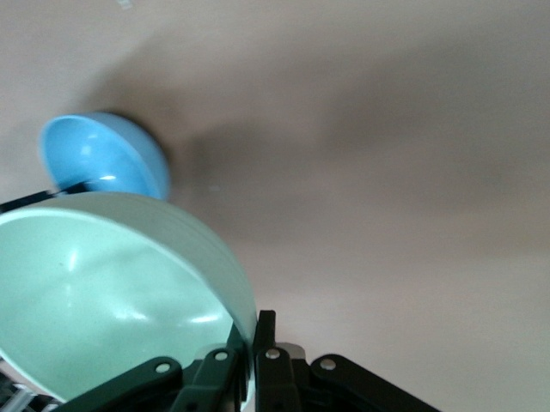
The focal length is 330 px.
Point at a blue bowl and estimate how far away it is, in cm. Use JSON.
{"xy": [98, 149], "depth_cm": 35.3}
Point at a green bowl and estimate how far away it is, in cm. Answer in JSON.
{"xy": [117, 281], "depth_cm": 20.0}
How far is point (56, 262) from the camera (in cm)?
17.8
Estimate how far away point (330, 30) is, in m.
0.244
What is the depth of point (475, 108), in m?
0.242
